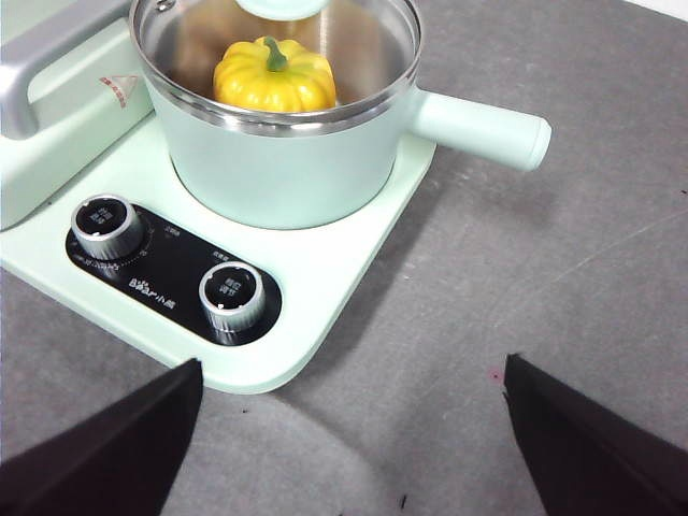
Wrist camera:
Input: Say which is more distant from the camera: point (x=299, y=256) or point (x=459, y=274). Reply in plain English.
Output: point (x=459, y=274)
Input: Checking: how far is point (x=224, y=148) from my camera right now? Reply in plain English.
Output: Roughly 249 mm from the viewpoint.
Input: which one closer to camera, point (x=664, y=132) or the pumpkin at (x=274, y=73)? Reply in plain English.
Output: The pumpkin at (x=274, y=73) is closer to the camera.
